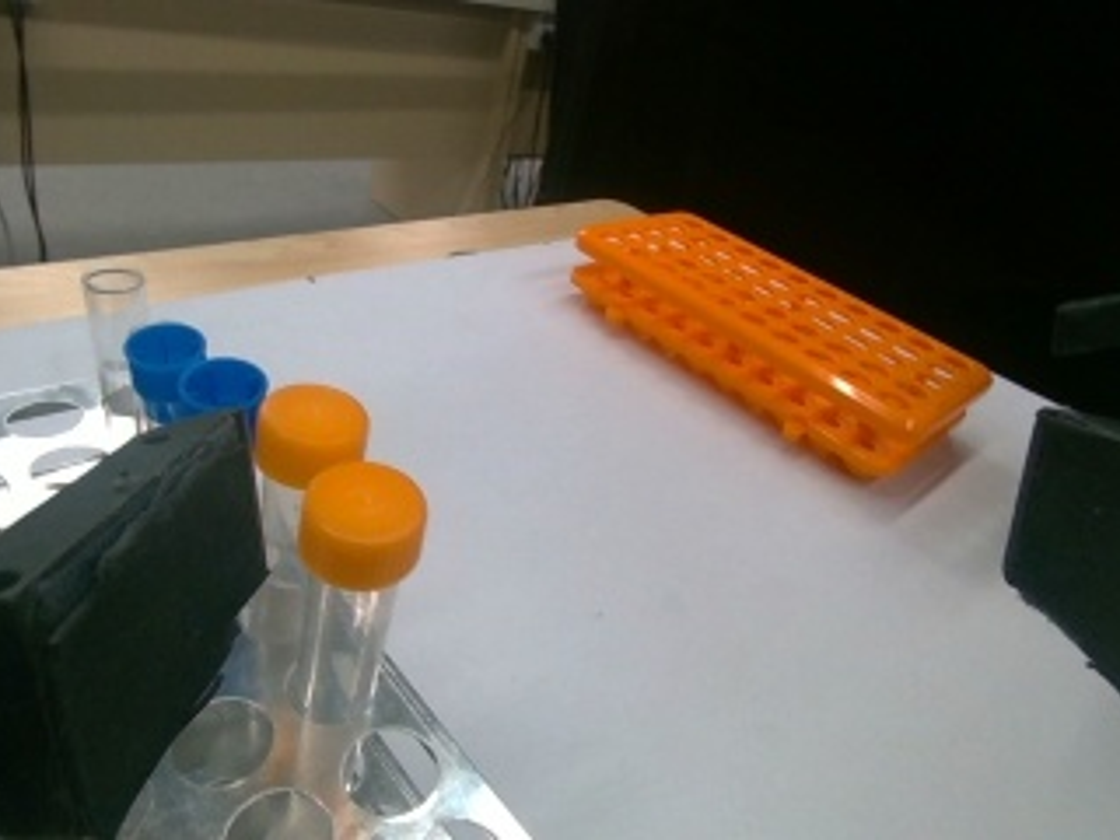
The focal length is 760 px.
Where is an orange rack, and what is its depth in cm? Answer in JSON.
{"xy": [866, 390], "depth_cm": 39.0}
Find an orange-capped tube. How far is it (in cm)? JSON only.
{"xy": [365, 516], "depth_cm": 12.6}
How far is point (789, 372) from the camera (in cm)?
40.8
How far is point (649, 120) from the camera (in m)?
1.47
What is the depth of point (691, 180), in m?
1.42
